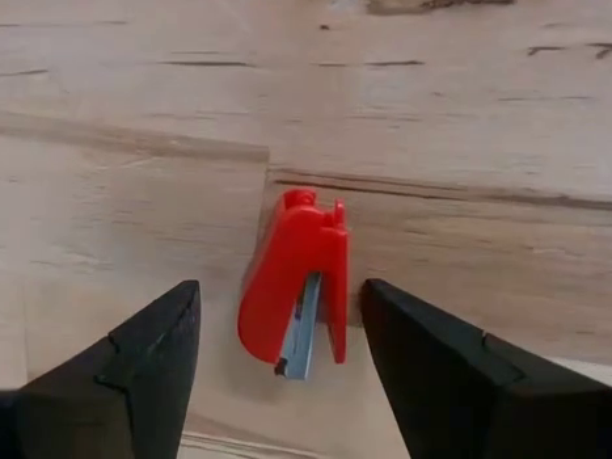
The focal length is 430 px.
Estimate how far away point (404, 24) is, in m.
0.090
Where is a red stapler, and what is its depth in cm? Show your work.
Position in the image: (298, 282)
Edge pixels: (291, 378), (295, 189)
Size in the image = sqrt((295 - 291)**2 + (378 - 189)**2) = 189 px
Actual size ~ 4.8 cm
Depth = focal length * actual size / size in the image = 430 * 4.8 / 189 = 10.9 cm
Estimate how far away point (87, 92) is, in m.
0.101
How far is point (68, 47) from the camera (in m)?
0.099
